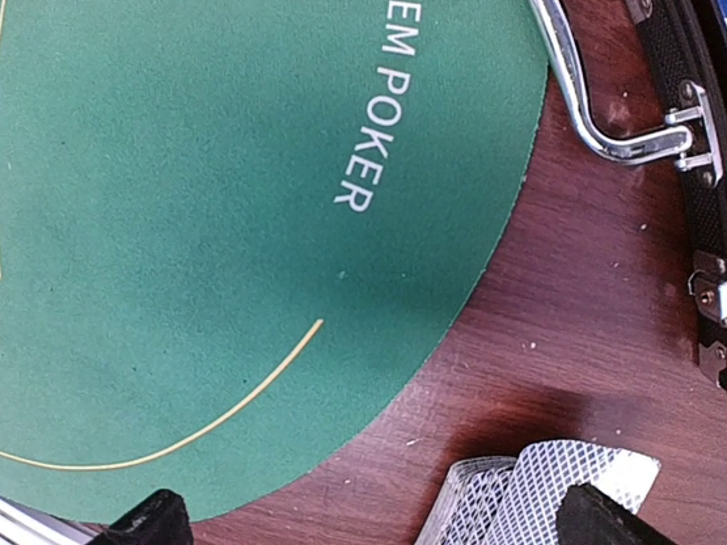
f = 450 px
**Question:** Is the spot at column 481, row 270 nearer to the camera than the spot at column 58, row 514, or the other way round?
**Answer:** The spot at column 481, row 270.

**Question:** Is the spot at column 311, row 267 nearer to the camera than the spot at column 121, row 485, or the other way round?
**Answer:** The spot at column 311, row 267.

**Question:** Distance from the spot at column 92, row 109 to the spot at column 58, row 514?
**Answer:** 20.8 cm.

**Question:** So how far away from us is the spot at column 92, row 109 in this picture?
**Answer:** 13.3 cm.

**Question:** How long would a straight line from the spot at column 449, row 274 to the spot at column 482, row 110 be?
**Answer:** 5.4 cm.

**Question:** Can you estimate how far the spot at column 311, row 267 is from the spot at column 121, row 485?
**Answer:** 14.1 cm.

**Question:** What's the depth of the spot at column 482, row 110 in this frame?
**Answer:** 13.1 cm.

